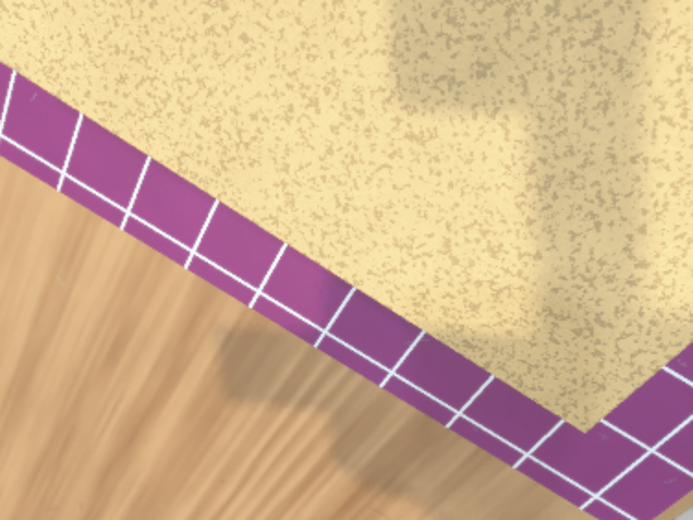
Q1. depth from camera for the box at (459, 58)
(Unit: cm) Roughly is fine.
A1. 13

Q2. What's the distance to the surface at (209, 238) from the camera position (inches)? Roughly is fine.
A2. 9

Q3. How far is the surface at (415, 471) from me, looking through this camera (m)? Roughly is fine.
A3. 0.24

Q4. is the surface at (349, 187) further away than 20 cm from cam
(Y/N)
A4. N

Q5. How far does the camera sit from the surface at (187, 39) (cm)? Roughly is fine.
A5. 14

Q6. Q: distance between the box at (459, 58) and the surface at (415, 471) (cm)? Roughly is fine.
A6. 15

